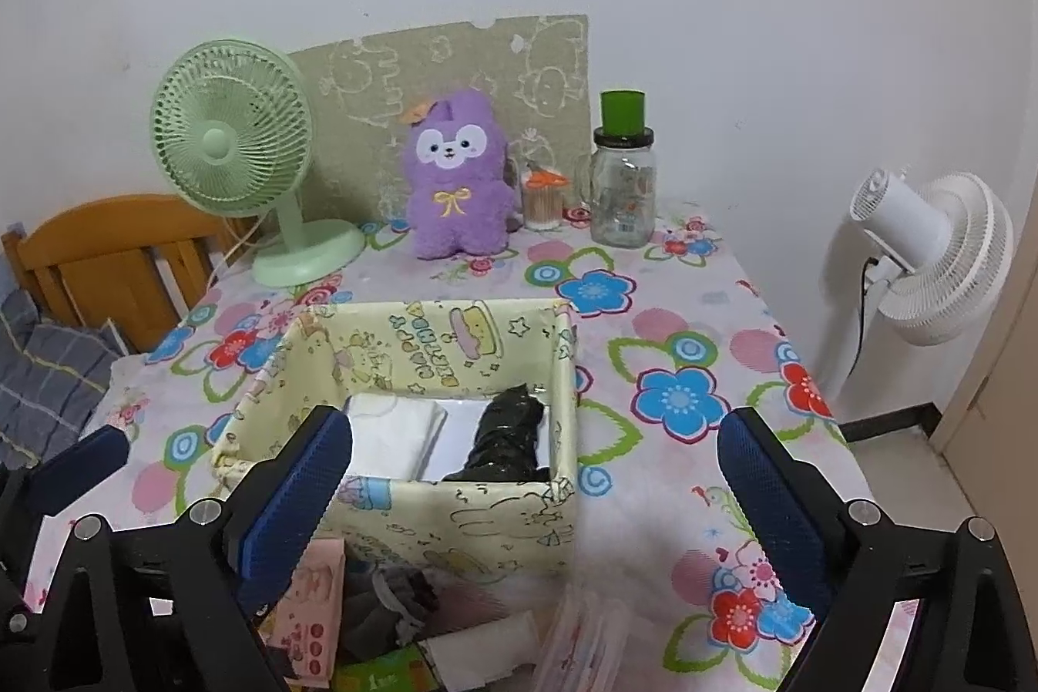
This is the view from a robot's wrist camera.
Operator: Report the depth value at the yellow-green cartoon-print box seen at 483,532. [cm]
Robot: The yellow-green cartoon-print box seen at 483,532 sits about 20.4 centimeters away.
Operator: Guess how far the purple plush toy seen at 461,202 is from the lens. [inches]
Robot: Its depth is about 22.0 inches.
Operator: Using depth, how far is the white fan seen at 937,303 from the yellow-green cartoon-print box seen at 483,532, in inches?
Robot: Around 25.9 inches.
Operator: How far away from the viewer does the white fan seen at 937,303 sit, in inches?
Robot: About 19.1 inches.
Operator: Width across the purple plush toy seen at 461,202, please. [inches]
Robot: Close to 4.8 inches.
